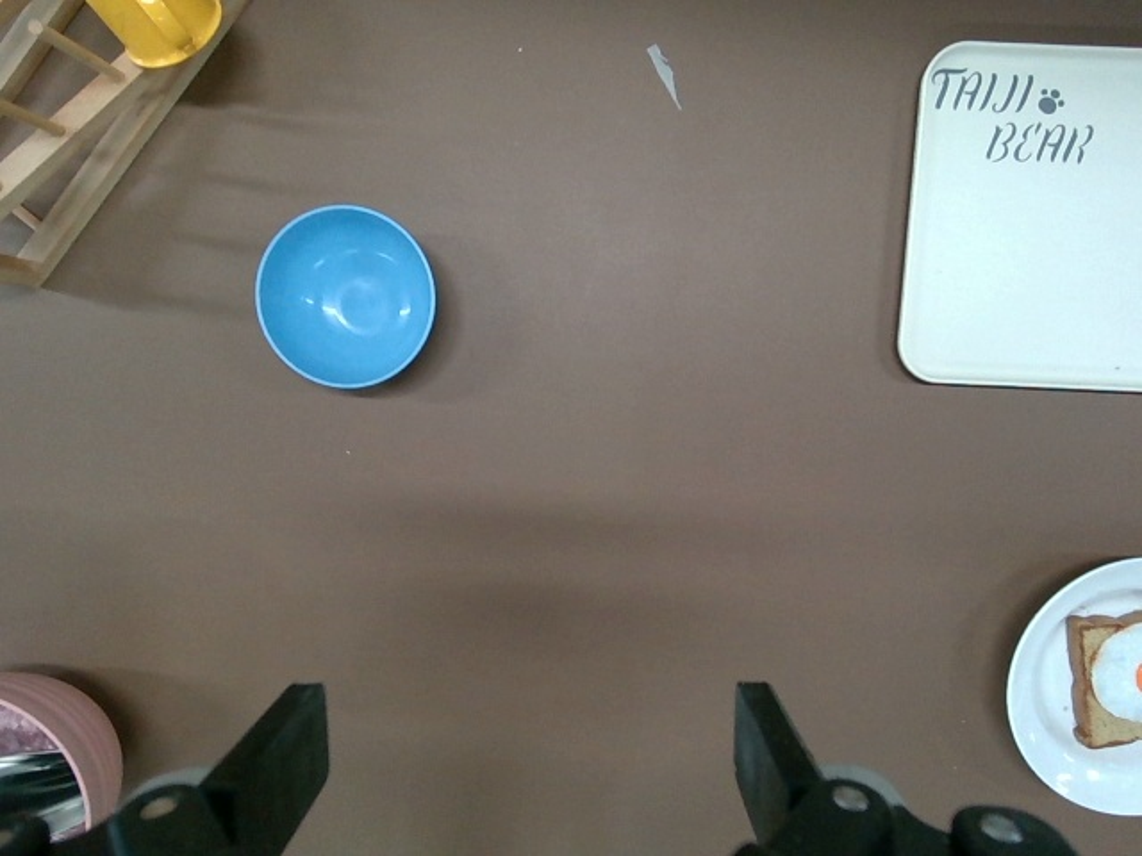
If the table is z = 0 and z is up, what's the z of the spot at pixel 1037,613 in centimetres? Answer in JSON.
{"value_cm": 2.8}
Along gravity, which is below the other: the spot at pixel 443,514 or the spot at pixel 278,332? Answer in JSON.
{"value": "spot at pixel 443,514"}
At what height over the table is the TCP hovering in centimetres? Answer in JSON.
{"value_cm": 41.3}
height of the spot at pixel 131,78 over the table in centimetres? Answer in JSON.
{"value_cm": 5.2}
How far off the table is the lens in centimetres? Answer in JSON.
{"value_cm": 57.0}
